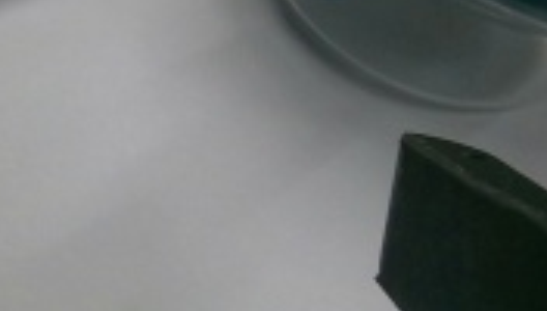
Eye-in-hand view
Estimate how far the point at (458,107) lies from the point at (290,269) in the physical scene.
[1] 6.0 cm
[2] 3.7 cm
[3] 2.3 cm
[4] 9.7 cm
4
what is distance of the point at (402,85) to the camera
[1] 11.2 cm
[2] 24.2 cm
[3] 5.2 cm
2
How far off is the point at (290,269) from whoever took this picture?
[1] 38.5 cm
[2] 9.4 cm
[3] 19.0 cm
3
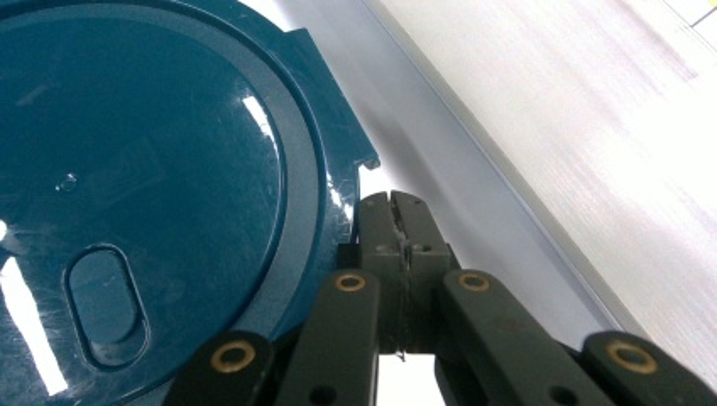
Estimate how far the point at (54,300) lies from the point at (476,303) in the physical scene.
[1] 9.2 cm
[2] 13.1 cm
1
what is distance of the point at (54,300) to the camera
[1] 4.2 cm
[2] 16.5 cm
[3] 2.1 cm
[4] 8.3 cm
4
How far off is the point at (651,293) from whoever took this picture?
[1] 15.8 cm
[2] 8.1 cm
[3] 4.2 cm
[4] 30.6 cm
1
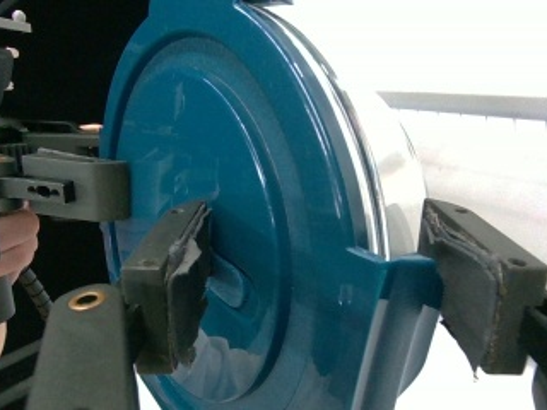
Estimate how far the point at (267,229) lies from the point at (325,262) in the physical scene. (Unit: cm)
1.6 cm
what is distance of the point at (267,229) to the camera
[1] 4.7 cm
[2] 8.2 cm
2
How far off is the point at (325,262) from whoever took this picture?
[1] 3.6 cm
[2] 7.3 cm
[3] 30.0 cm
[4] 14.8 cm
2
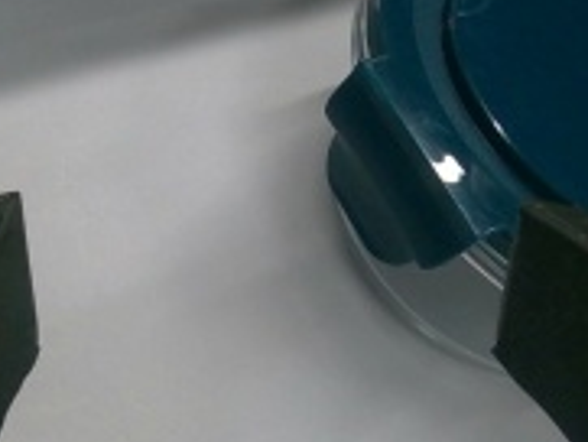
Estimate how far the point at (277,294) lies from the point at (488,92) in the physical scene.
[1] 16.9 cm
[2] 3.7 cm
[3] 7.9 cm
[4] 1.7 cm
3
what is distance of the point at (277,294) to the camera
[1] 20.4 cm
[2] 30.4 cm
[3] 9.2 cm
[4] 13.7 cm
1
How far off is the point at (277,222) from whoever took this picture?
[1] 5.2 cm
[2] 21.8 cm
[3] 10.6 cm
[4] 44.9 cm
2
